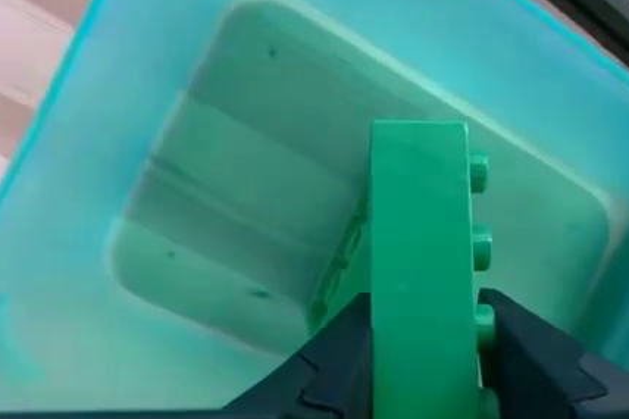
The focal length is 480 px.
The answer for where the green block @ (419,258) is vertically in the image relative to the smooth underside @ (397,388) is up.
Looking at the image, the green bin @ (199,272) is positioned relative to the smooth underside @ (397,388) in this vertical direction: up.
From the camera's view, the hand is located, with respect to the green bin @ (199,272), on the right.
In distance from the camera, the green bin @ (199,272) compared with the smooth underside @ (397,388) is farther.
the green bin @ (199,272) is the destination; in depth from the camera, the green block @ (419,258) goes farther
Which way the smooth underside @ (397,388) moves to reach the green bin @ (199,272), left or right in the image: left.
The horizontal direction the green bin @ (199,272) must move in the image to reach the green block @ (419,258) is right.
